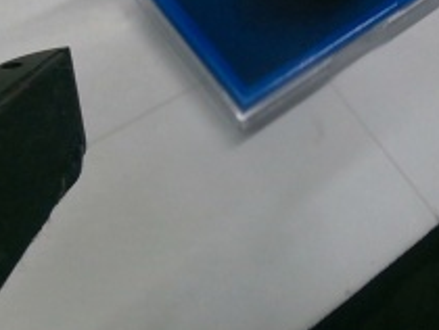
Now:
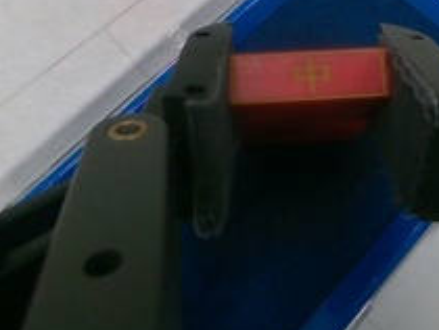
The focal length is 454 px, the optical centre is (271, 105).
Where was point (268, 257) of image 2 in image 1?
[278, 23]
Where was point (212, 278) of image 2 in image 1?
[244, 27]
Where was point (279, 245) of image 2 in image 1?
[285, 18]
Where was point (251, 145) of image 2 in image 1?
out of view
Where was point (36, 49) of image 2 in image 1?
out of view
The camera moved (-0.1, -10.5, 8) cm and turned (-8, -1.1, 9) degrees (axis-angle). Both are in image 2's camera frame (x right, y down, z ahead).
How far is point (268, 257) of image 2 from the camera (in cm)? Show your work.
Match in image 1: (278, 23)
Lens distortion: small
Corrected for the turn = (278, 23) rotated by (8, 1.1, -9) degrees = (269, -45)
Parallax in y = -45 - 257 = -302 px
Pixels from centre = -45 - 105 = -150 px
Depth = (focal length * move down - pixels from centre * move ahead) / parallax = (454 * (-10.5) - (-150) * 8) / (-302) = (-4767 - (-1200)) / (-302) = -3567 / (-302) = 11.8 cm
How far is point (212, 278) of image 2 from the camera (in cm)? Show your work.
Match in image 1: (244, 27)
Lens distortion: small
Corrected for the turn = (244, 27) rotated by (8, 1.1, -9) degrees = (235, -35)
Parallax in y = -35 - 278 = -313 px
Pixels from centre = -35 - 105 = -140 px
Depth = (focal length * move down - pixels from centre * move ahead) / parallax = (454 * (-10.5) - (-140) * 8) / (-313) = (-4767 - (-1120)) / (-313) = -3647 / (-313) = 11.7 cm
